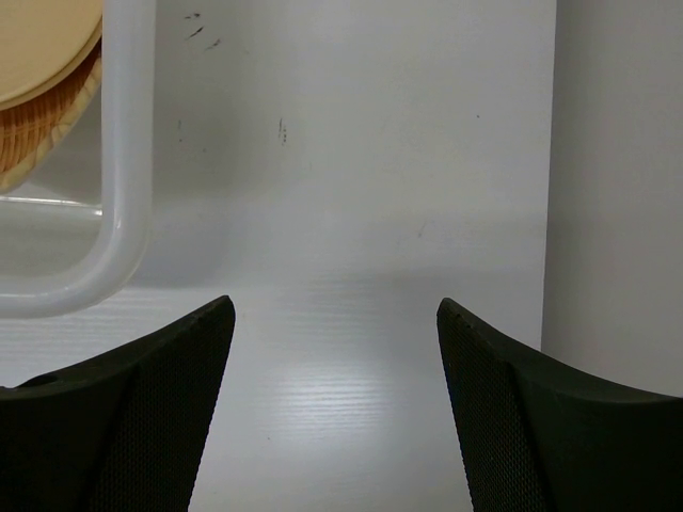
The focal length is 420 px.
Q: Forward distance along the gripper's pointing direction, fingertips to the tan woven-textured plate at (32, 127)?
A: 11.7 centimeters forward.
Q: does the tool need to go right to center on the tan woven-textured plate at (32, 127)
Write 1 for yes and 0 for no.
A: 0
